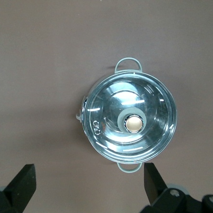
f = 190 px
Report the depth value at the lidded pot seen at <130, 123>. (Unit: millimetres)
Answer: Roughly 416 millimetres
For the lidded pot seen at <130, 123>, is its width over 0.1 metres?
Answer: Yep
